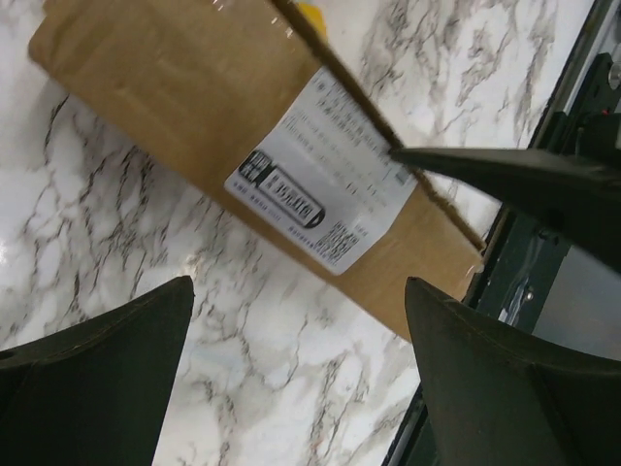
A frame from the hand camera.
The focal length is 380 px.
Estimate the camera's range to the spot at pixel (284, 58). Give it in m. 0.142 metres
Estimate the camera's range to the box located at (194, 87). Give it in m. 0.132 metres
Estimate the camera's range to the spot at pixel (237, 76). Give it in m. 0.136 metres
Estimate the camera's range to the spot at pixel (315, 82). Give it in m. 0.150 metres
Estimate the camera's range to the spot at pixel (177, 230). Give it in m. 0.215 metres
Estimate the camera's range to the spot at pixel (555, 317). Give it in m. 0.483 metres
